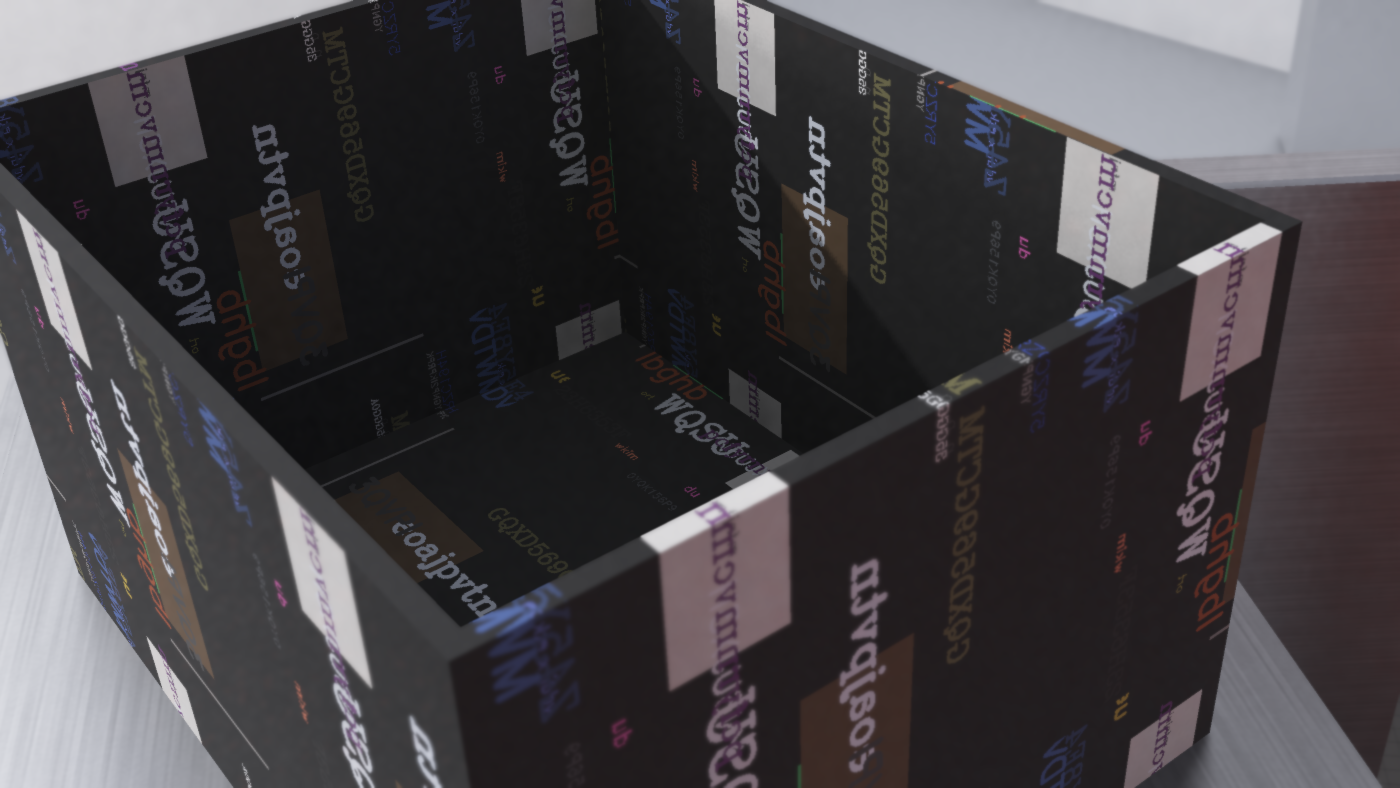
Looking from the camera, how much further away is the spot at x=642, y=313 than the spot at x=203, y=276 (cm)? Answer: About 4.9 centimeters.
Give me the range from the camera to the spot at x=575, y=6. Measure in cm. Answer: About 26.0 centimeters from the camera.
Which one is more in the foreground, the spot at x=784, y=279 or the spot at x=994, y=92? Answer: That's the spot at x=784, y=279.
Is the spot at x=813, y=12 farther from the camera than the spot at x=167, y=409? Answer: Yes
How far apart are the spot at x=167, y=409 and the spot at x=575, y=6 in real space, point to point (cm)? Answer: I get 11.8 centimeters.
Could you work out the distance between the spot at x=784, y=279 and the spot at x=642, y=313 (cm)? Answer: Somewhere around 4.6 centimeters.
